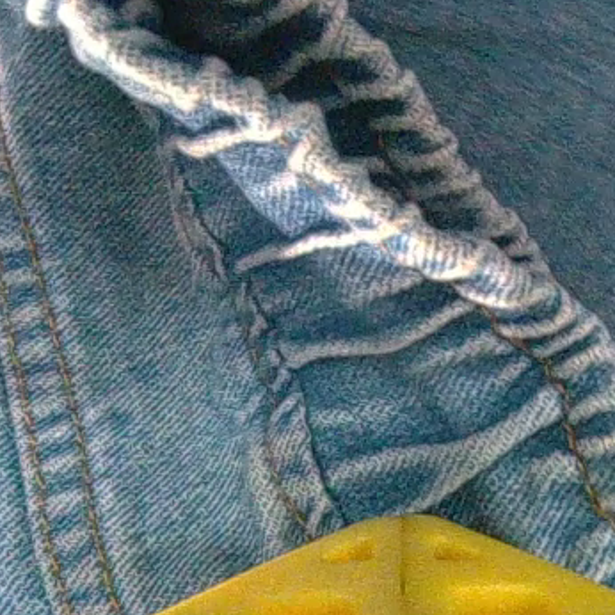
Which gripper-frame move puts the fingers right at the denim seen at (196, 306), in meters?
Your fingertips get to the denim seen at (196, 306) if you move the hand 0.029 metres left, 0.026 metres up and 0.022 metres forward.
